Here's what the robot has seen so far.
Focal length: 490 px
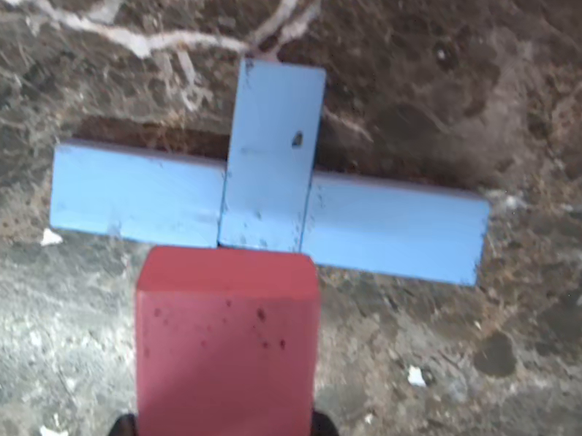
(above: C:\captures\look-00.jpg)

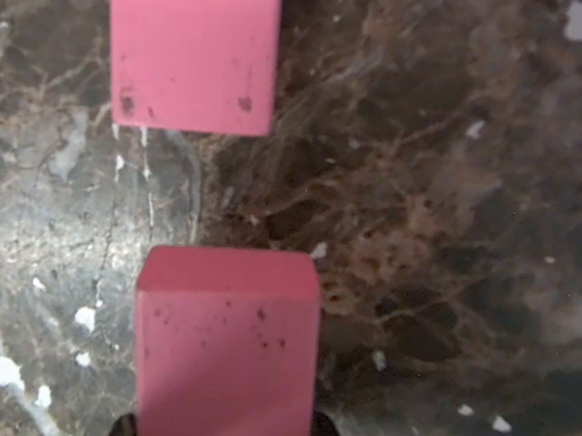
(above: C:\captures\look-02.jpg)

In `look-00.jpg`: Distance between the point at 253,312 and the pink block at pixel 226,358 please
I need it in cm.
0.9 cm
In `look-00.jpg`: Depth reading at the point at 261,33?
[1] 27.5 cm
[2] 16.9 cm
[2]
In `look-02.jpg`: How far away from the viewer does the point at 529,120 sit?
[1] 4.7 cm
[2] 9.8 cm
[2]
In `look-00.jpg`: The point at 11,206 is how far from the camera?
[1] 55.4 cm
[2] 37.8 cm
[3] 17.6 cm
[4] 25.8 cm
[3]
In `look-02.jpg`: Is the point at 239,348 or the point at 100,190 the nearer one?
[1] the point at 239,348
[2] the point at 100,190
[1]
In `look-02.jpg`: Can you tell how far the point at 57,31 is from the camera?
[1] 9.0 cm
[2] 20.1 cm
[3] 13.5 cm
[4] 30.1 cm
[1]
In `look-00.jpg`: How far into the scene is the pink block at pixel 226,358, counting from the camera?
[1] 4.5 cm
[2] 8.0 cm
[2]
